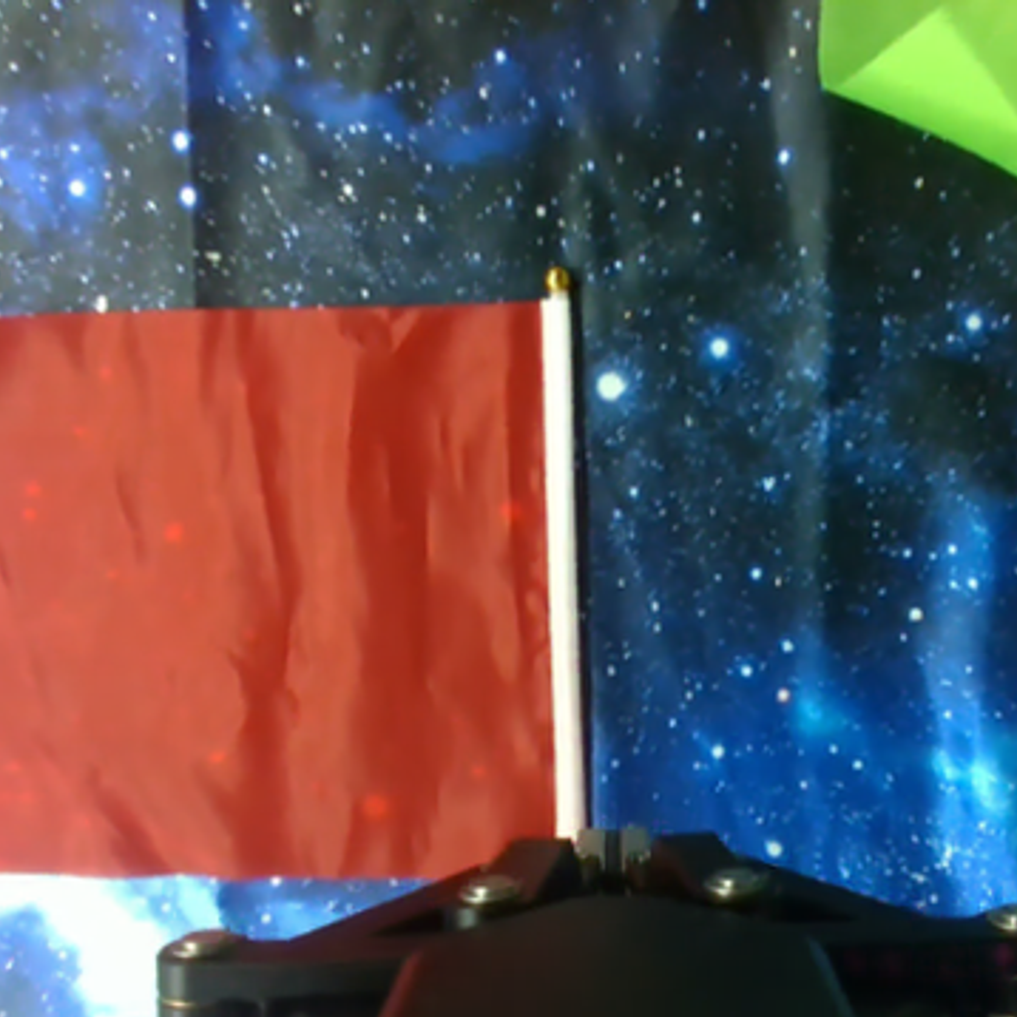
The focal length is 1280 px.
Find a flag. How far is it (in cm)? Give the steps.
Position in the image: (157, 549)
Endpoints: (144, 314), (171, 873)
Apparent size = √((171 − 144)² + (873 − 314)²) = 560 px
Actual size ≈ 19.6 cm
Distance from the camera = focal length × actual size / apparent size = 1280 × 19.6 / 560 = 44.8 cm
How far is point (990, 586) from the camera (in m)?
0.42
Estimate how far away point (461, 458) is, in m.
0.43
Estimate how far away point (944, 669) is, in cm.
42.7
